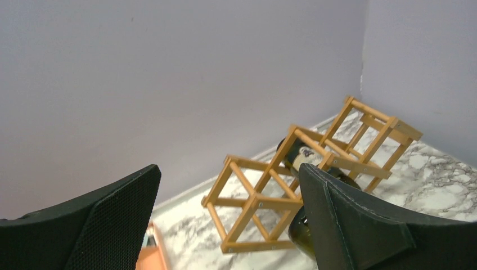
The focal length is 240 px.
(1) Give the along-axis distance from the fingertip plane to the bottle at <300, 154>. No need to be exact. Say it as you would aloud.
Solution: twenty-two centimetres
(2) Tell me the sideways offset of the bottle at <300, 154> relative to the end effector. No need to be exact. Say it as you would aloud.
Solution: right thirteen centimetres
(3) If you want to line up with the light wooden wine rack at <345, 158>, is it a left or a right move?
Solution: right
